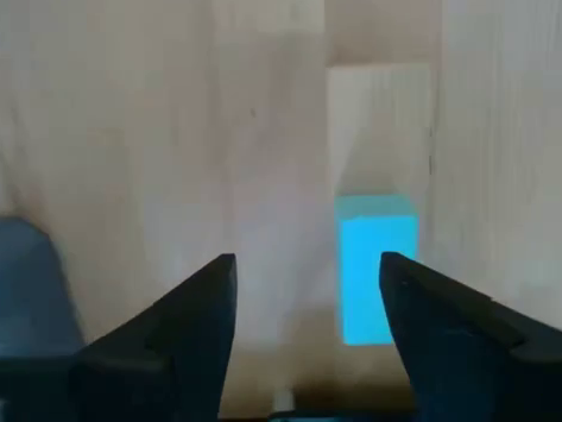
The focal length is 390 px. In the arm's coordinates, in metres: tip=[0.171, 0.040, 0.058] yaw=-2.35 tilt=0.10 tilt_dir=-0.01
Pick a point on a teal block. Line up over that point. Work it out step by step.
Teal block: pixel (376, 219)
Spot straight below the gripper: (309, 199)
Gap right in the image ≈ 0.027 m
Gap up in the image ≈ 0.000 m
Image right, in the arm's axes = (cos(yaw), sin(yaw)) = (cos(-2.35), sin(-2.35)) = (-0.703, -0.711)
Image up, in the arm's axes = (-sin(yaw), cos(yaw)) = (0.711, -0.703)
Move = gap right × image right + gap up × image up = 0.027 × (-0.703, -0.711) + 0.000 × (0.711, -0.703) = (-0.019, -0.019) m
Target = tip + move = (0.171, 0.040) + (-0.019, -0.019) = (0.152, 0.021) m
Distance to move = √((-0.019)² + (-0.019)²) = 0.027 m
Lined up already (within 0.02 m)? 0.027 ≥ 0.02, so no
